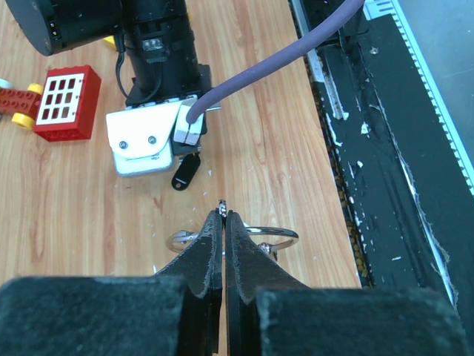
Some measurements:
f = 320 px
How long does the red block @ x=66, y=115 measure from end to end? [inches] 4.0 in
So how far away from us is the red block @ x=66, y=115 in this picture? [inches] 15.9 in
